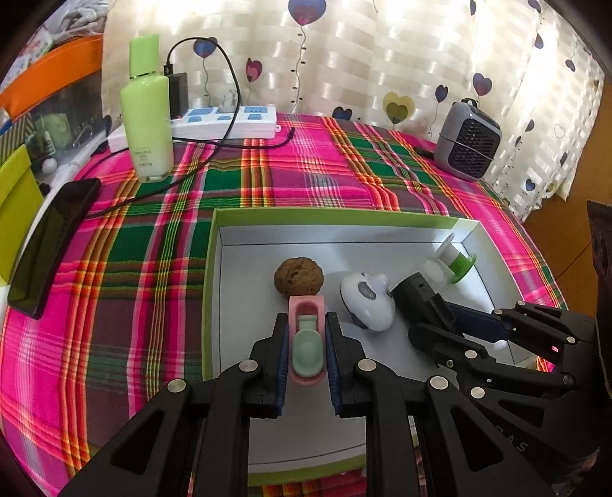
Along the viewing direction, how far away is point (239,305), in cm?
13.8 cm

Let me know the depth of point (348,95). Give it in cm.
36.6 cm

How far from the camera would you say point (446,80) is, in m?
0.331 m

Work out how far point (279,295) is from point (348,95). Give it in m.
0.414 m

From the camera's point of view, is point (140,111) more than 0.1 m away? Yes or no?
yes

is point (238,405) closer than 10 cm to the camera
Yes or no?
yes

